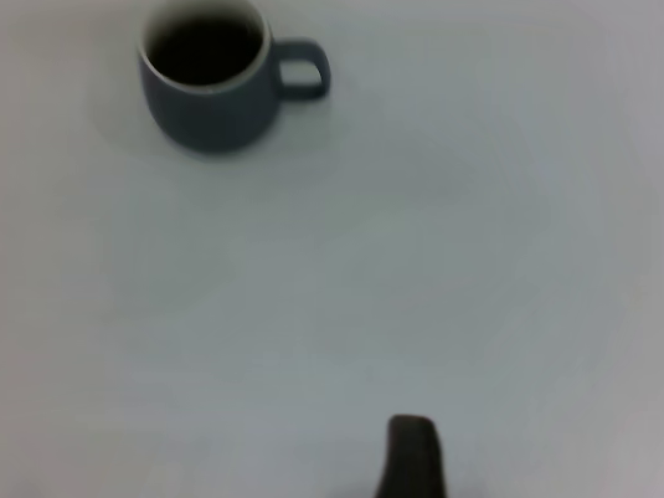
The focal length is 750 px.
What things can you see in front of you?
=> I can see a mug on a pale surface and a dark, blurry object at the bottom edge that is probably part of my gripper.
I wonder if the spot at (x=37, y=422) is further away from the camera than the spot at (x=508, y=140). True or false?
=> false
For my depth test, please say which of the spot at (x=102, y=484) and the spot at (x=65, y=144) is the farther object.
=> The more distant is the spot at (x=65, y=144).
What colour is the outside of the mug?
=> The outside of the mug is dark blue-grey.
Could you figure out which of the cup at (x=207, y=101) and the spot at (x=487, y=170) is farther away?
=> The spot at (x=487, y=170).
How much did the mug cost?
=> I can't tell from the photo.
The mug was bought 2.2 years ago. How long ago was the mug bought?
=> The mug was bought 2.2 years ago.
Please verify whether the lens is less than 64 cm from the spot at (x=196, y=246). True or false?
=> true
